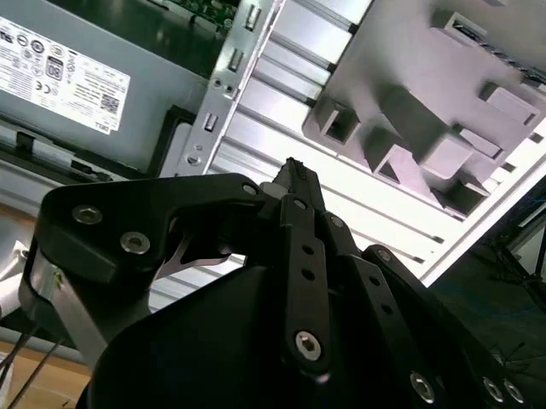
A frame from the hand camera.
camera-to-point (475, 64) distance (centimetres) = 32
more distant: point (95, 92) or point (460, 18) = point (460, 18)
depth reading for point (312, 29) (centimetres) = 32
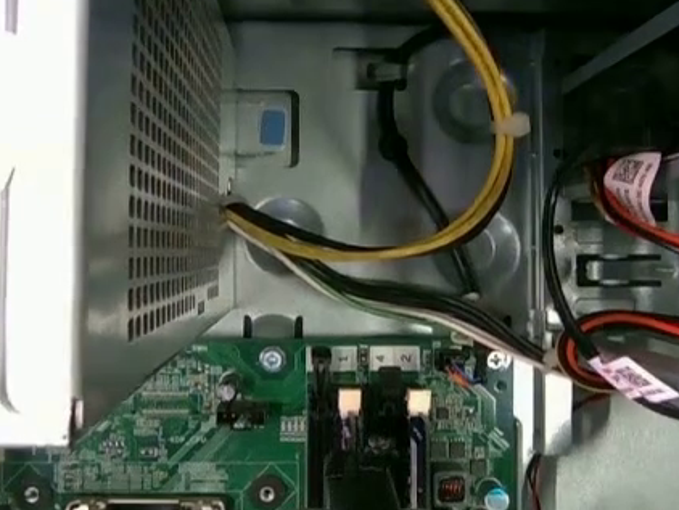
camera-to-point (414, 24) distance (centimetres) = 22
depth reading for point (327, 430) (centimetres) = 20
